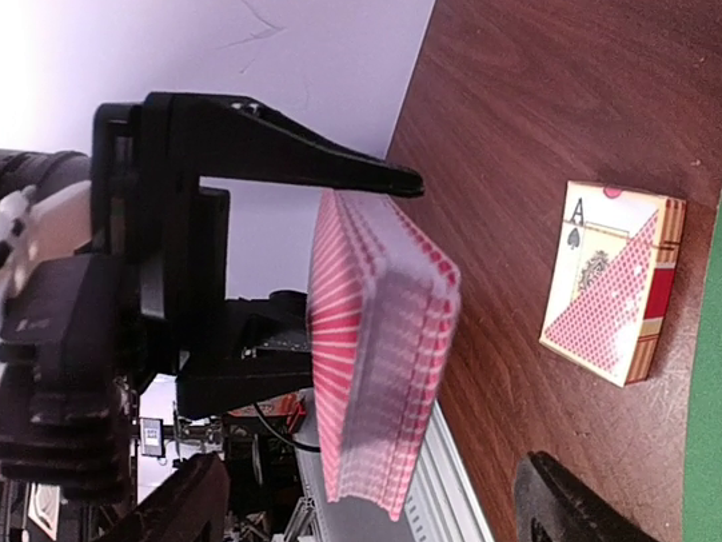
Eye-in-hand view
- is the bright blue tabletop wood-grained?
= it's wood-grained, but dark reddish brown, not blue
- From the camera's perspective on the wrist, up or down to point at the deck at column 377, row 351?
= up
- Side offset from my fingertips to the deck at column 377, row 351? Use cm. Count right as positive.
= 0.1
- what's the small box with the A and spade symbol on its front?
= a playing card box
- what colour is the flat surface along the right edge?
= green
